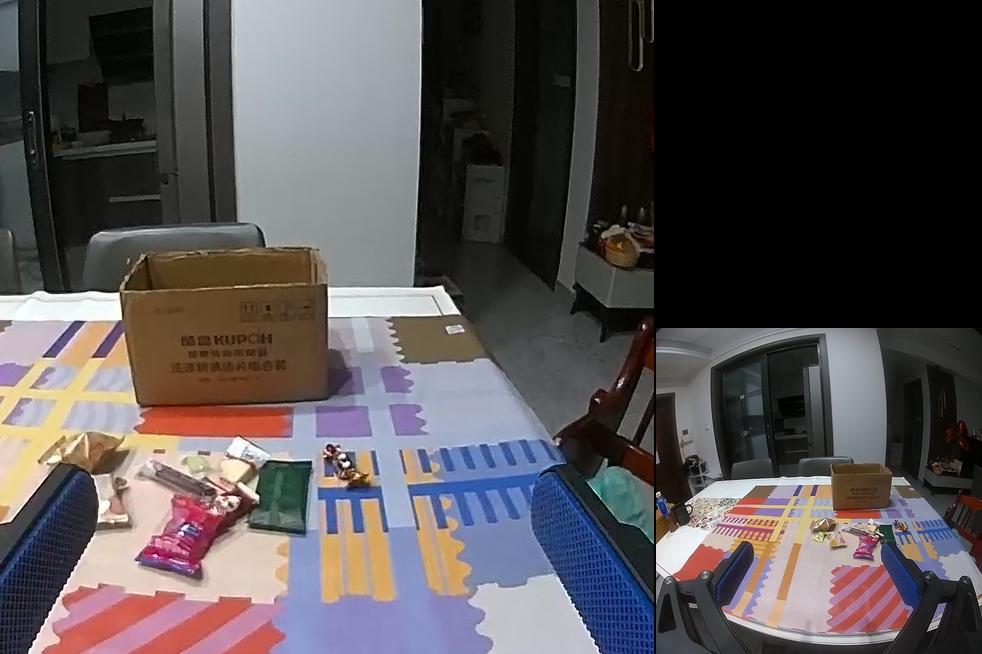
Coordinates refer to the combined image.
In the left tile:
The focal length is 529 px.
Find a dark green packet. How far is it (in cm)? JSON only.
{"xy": [282, 494], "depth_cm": 47.6}
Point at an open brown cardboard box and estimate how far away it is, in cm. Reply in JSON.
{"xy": [228, 324], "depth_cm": 58.5}
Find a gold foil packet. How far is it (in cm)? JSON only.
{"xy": [84, 449], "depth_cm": 49.3}
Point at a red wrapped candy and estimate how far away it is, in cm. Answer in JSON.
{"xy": [182, 538], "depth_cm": 40.2}
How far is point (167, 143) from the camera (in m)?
1.868
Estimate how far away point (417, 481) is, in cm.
50.3
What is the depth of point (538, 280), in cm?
314.1
